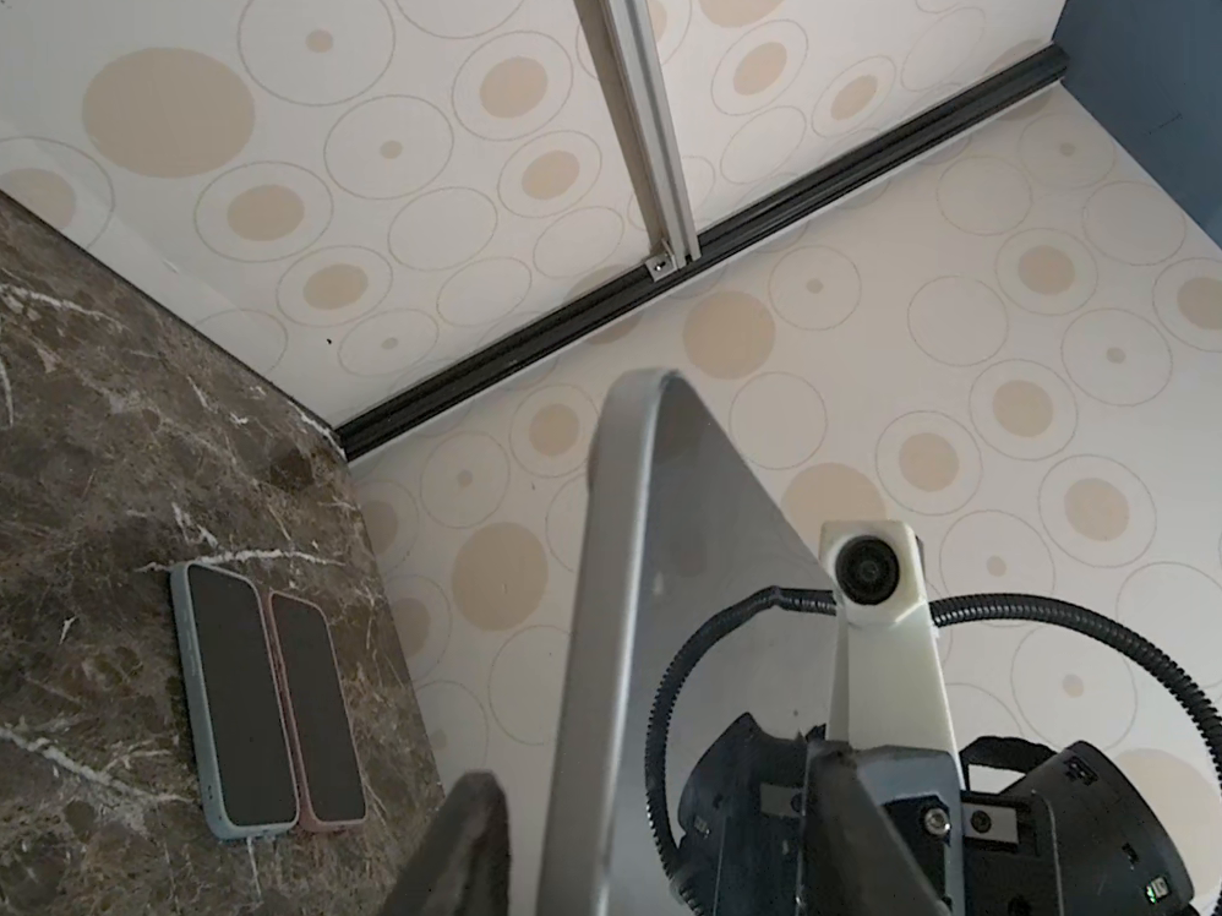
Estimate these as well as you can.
What is the longest dimension of the phone near <216, 603>?
(A) 0.149 m (B) 0.291 m
(A)
